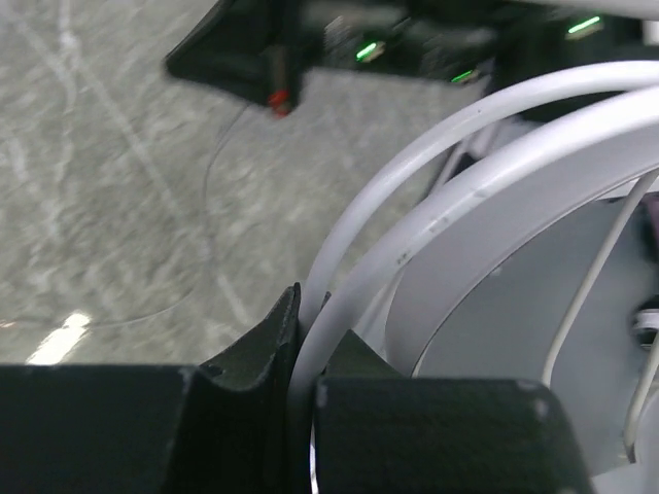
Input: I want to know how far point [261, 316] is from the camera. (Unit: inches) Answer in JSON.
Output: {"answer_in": 18.0}
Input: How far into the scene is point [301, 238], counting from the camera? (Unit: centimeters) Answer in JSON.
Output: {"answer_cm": 49.0}
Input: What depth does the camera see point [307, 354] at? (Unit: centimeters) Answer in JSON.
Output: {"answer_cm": 8.9}
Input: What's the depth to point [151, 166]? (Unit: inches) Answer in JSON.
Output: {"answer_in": 17.1}
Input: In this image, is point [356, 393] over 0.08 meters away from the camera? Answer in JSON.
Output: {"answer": false}
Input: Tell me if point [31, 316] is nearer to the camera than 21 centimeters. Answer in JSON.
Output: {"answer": false}
